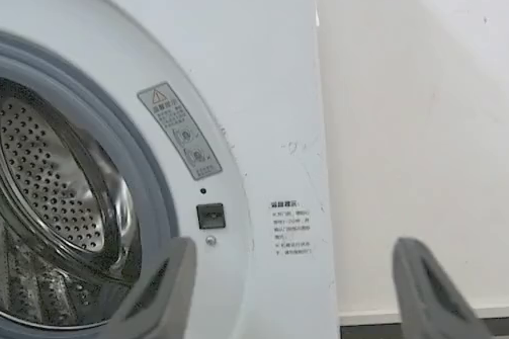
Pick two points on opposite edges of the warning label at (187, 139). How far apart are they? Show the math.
Actual size ≈ 8.3 cm
Edge pixels: (152, 87), (212, 175)
Size in the image = √((212 - 152)² + (175 - 87)²) = 107 px
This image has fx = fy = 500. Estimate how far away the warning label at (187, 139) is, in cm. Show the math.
Depth = focal length · actual size / size in the image = 500 · 8.3 / 107 = 38.8 cm
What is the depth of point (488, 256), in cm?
94.2
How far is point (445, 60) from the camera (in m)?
0.816
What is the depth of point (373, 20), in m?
0.802
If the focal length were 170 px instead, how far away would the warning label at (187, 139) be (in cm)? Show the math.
Depth = focal length · actual size / size in the image = 170 · 8.3 / 107 = 13.2 cm
